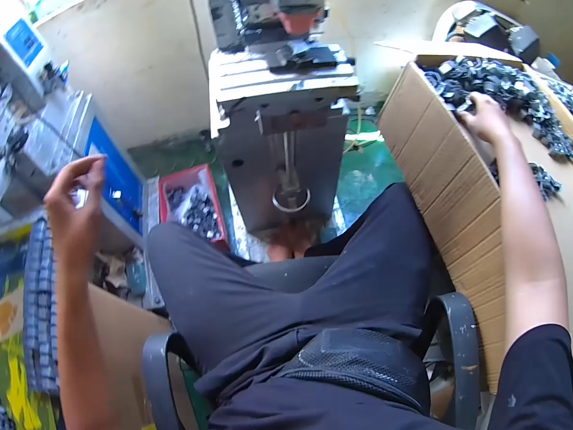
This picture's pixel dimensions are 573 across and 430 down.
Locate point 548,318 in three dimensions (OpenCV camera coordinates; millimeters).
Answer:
(258, 100, 192)

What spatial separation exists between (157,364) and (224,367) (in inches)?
4.53

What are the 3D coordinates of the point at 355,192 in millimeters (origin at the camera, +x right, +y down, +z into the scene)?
(321, -105, 1363)

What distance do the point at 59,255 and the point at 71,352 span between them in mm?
111

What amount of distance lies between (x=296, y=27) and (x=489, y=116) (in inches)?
13.68

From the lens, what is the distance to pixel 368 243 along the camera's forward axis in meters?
0.558

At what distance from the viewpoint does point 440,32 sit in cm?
110.6

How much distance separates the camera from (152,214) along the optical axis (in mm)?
1227

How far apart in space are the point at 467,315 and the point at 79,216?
0.571m

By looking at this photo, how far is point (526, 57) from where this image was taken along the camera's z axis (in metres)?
0.831

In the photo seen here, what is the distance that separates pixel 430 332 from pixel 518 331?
35.1 centimetres

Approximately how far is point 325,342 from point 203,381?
22.0cm

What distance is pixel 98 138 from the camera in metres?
0.836

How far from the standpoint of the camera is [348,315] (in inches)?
19.13

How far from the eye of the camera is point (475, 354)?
1.244ft

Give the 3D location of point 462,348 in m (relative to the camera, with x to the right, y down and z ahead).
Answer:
(0.289, 0.218, 0.389)

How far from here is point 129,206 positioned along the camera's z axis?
3.270 feet

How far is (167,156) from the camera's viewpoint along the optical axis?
4.885 feet
